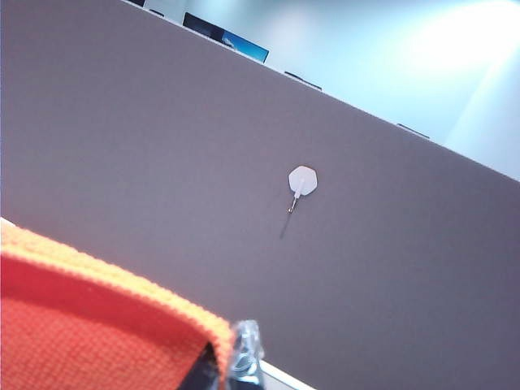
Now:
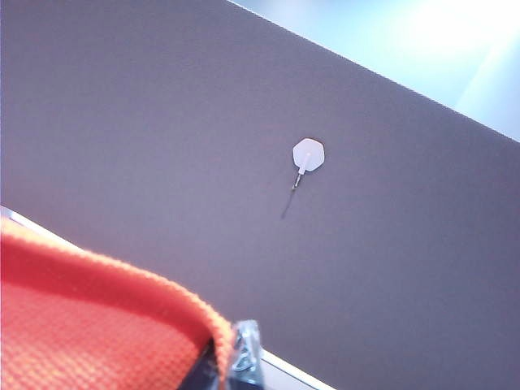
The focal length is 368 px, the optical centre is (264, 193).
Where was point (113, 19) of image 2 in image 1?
[130, 62]
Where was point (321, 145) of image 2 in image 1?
[314, 171]
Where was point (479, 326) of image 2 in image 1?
[463, 337]
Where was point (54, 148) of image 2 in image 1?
[74, 174]
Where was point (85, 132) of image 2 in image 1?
[103, 160]
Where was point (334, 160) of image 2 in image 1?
[327, 185]
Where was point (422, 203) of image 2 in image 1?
[406, 223]
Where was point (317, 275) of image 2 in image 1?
[313, 290]
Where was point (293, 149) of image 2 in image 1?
[289, 175]
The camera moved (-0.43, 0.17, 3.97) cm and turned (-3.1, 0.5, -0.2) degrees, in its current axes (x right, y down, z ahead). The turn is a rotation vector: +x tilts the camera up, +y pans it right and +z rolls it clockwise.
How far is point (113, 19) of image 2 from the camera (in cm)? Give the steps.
In image 1: (130, 62)
Lens distortion: small
With the camera's turn undone = (130, 62) rotated by (3.1, -0.5, 0.2) degrees = (124, 38)
Parallax in y = 38 - 19 = 19 px
Pixels from centre = 38 - 193 = -155 px
Depth = (focal length * move down - pixels from centre * move ahead) / parallax = (368 * 0.17 - (-155) * 3.97) / 19 = (62.56 - (-615.35)) / 19 = 677.91 / 19 = 35.7 cm
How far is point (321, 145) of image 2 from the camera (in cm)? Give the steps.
In image 1: (314, 171)
Lens distortion: small
With the camera's turn undone = (314, 171) rotated by (3.1, -0.5, 0.2) degrees = (311, 151)
Parallax in x = 311 - 321 = -10 px
Pixels from centre = 311 - 264 = 47 px
Depth = (focal length * move right - pixels from centre * move ahead) / parallax = (368 * (-0.43) - 47 * 3.97) / (-10) = (-158.24 - 186.59) / (-10) = -344.83 / (-10) = 34.5 cm
